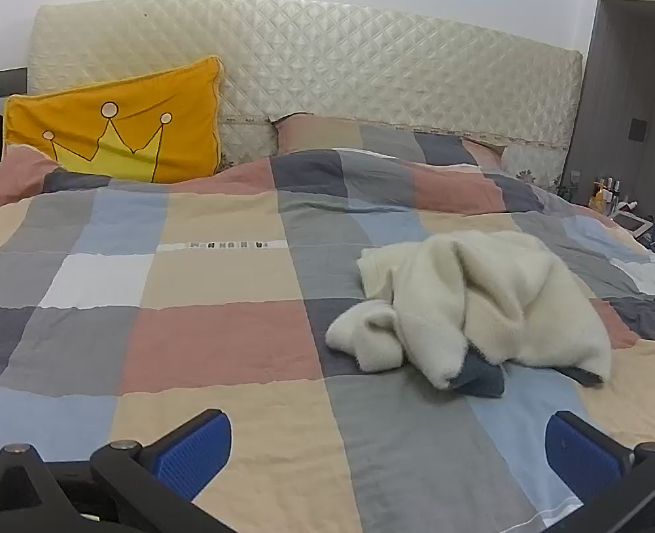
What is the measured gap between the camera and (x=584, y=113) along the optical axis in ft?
5.215

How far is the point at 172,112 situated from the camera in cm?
127.8

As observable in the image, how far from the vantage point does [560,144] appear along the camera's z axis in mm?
1611

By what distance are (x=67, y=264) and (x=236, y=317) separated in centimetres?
39.1

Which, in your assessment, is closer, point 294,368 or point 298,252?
point 294,368

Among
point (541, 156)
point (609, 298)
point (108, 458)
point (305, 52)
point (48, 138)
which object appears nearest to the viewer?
point (108, 458)

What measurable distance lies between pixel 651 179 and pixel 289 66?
4.711ft

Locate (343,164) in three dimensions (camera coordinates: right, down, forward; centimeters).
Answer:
(3.6, -25.8, 122.6)

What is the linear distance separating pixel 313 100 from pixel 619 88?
3.837 ft

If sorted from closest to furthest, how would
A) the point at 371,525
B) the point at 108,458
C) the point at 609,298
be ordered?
1. the point at 108,458
2. the point at 371,525
3. the point at 609,298

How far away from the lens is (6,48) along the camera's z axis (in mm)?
1308

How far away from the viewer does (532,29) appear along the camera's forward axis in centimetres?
150.0

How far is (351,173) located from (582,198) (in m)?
1.044

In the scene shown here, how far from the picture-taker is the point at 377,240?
1.057m

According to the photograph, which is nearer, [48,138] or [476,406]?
[476,406]

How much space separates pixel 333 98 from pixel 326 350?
1.011 meters

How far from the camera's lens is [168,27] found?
4.243ft

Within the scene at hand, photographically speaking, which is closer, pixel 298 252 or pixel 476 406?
pixel 476 406

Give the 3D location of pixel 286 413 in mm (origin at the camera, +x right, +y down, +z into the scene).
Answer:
(-50, 168, 549)

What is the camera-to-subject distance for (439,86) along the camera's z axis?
1475mm

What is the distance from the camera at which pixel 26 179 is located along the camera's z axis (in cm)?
106.0

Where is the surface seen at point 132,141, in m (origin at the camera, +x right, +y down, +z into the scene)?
(-0.541, -0.346, 1.252)

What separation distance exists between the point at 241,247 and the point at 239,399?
17.34 inches
